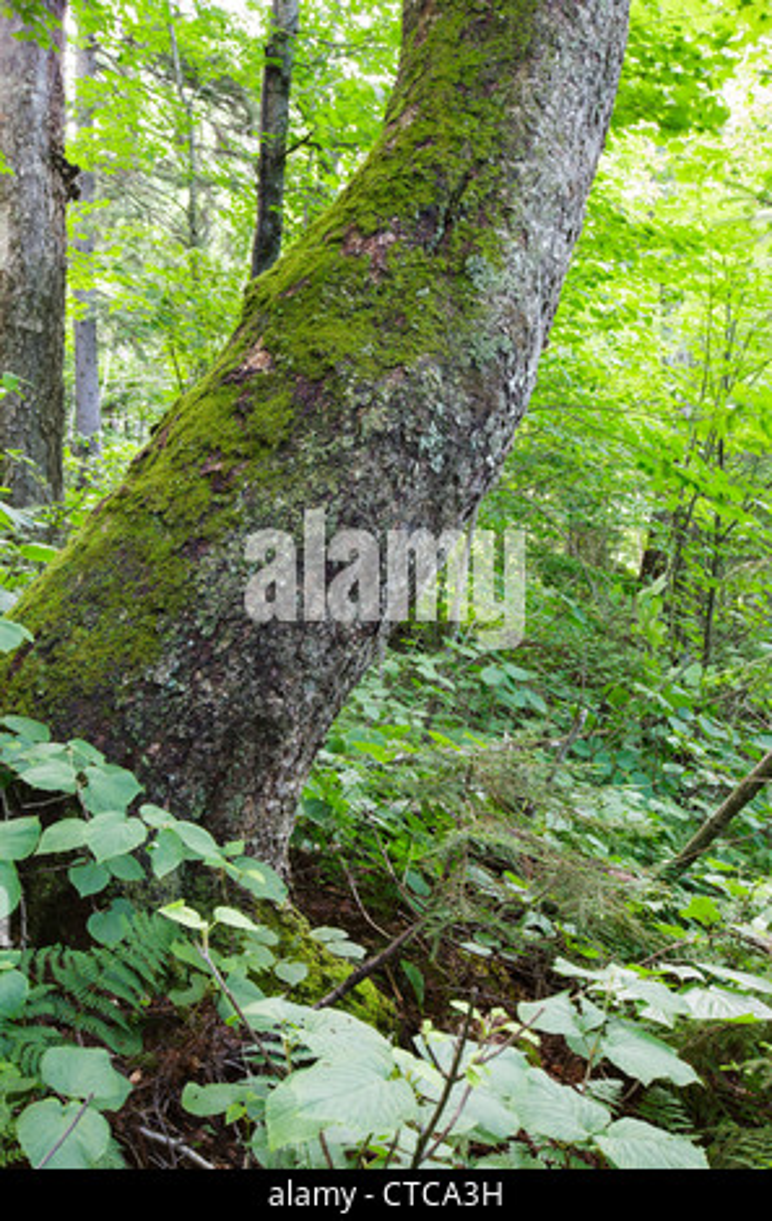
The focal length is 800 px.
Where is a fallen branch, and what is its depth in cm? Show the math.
Location: (370, 965)
Edges: (315, 1006), (424, 920)
Apparent size = sqrt((424 - 315)**2 + (1006 - 920)**2) = 139 px
True size ~ 23.0 cm
Depth = focal length * true size / apparent size = 800 * 23.0 / 139 = 132.4 cm
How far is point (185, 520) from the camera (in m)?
1.520
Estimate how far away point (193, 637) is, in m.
1.442
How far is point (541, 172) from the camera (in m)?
1.735
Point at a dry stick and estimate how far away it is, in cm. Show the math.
Location: (445, 1089)
Edges: (417, 1167), (474, 993)
Apparent size = sqrt((474 - 417)**2 + (1167 - 993)**2) = 183 px
True size ~ 20.8 cm
Depth = focal length * true size / apparent size = 800 * 20.8 / 183 = 90.9 cm
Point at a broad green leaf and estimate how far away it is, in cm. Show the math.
Location: (336, 1102)
Edges: (266, 1110), (414, 1097)
Apparent size = sqrt((414 - 266)**2 + (1110 - 1097)**2) = 149 px
True size ~ 16.6 cm
Depth = focal length * true size / apparent size = 800 * 16.6 / 149 = 89.1 cm
